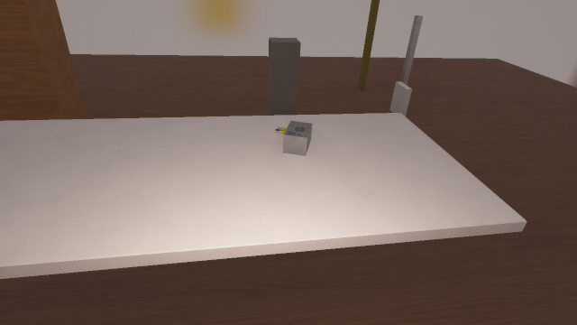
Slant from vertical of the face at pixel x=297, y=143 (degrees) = 0
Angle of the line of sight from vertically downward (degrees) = 59
